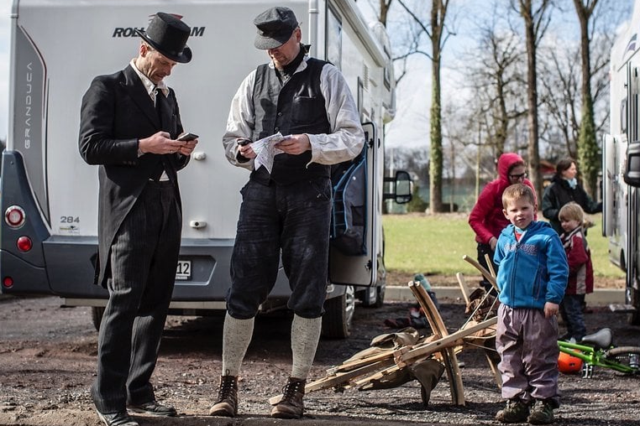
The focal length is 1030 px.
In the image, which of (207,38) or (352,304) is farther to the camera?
(352,304)

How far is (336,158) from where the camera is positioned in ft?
17.8

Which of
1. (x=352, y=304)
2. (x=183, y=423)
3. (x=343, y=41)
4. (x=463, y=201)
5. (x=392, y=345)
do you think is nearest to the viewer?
(x=183, y=423)

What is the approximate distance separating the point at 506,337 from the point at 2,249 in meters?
3.92

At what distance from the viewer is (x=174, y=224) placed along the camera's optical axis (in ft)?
17.8

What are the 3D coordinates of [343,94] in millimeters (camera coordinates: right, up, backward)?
(131, 648, -5589)

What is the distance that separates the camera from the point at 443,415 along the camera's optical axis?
18.9ft

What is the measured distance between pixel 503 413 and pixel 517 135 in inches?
1880

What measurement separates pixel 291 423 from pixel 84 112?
74.9 inches

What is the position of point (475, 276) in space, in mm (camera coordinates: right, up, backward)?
(2243, -912, -14811)

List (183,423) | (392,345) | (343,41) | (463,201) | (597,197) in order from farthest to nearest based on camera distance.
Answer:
1. (463,201)
2. (597,197)
3. (343,41)
4. (392,345)
5. (183,423)

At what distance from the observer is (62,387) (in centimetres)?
645

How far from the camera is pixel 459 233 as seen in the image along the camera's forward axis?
85.2 ft

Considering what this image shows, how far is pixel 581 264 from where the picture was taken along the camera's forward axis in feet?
27.8

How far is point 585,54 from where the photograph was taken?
32121 millimetres

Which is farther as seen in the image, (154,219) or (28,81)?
(28,81)

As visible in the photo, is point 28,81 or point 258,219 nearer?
point 258,219

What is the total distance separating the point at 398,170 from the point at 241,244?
22.3ft

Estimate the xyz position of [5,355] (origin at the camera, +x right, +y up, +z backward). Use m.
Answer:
(-2.41, -1.09, -7.90)

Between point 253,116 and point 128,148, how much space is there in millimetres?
848

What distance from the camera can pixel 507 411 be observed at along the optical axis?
5500 millimetres

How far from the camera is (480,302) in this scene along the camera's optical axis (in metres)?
6.84

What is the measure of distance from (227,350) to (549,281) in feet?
5.84
